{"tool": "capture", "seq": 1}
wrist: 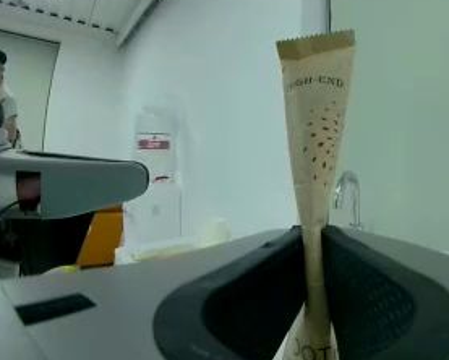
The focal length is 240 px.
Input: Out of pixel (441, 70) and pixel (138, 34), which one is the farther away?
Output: Between pixel (441, 70) and pixel (138, 34), the one lying at greater depth is pixel (138, 34).
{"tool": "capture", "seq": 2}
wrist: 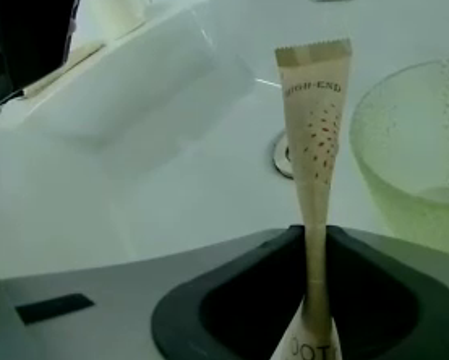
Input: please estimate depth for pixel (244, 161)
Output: In camera coordinates, pixel (244, 161) has a depth of 0.9 ft.
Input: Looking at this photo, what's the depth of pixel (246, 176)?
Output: In camera coordinates, pixel (246, 176) has a depth of 0.8 ft.
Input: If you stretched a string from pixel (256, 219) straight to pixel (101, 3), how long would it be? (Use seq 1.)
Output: The actual distance between pixel (256, 219) and pixel (101, 3) is close to 12.8 ft.
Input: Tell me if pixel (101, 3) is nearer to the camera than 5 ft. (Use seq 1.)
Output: no
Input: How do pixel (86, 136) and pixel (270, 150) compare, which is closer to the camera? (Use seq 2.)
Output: Between pixel (270, 150) and pixel (86, 136), the nearer to the camera turns out to be pixel (270, 150).
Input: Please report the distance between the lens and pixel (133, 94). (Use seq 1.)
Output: In camera coordinates, pixel (133, 94) has a depth of 10.0 ft.
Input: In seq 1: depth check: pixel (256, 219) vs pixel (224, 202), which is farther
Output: For pixel (256, 219) versus pixel (224, 202), the deeper object is pixel (224, 202).
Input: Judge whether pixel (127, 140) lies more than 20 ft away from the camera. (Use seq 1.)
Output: no
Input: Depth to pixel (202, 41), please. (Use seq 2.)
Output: Judging by eye, pixel (202, 41) is 1.3 ft from the camera.
